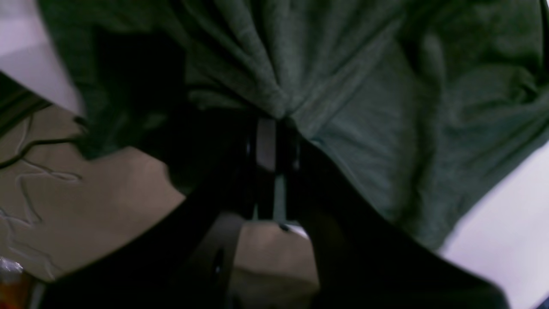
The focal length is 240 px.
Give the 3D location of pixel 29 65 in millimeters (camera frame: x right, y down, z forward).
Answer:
(-122, -44, 114)

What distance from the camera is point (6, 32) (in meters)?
0.112

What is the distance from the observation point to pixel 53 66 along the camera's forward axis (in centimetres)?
11.4

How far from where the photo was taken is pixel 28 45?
113mm

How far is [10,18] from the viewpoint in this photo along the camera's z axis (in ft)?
0.364

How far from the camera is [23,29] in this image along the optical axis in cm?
11.2

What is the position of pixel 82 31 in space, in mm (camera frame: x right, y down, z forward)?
(-92, -58, 110)

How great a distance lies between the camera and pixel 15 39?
0.114 m

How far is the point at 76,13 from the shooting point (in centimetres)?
10.8

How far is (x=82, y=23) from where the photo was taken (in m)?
0.109

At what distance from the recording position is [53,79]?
117 mm
